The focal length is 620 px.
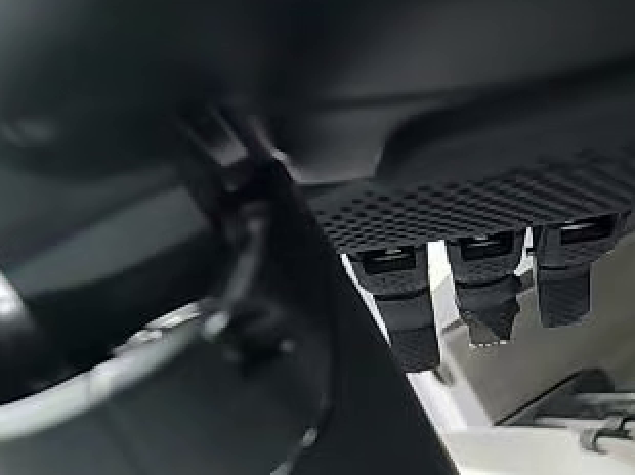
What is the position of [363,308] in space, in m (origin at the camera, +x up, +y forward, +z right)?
(-0.007, 0.059, 0.004)

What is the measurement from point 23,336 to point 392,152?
0.120ft

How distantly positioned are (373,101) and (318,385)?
0.082 feet

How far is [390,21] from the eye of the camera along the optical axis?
50 mm

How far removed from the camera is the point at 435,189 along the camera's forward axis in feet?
0.236

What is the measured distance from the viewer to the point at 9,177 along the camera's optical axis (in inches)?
2.15

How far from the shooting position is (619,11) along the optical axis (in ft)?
0.164

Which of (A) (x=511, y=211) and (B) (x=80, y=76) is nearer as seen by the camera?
(B) (x=80, y=76)

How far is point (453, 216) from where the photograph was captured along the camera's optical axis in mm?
82

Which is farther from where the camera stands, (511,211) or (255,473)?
(511,211)

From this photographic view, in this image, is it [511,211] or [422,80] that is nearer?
[422,80]

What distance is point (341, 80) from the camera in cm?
5.3

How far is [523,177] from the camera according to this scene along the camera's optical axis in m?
0.071

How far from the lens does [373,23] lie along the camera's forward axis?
5.0 centimetres

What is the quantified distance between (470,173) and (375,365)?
2.4cm

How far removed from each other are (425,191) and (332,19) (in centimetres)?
2.8

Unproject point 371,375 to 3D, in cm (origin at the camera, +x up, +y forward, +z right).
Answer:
(-1.3, 5.7, 0.5)

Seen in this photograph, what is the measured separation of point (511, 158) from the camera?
6.6 cm

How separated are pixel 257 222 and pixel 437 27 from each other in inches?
0.85

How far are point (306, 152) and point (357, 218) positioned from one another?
0.88 inches

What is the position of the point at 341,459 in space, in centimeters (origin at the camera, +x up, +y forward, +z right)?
(-2.0, 5.3, 0.2)
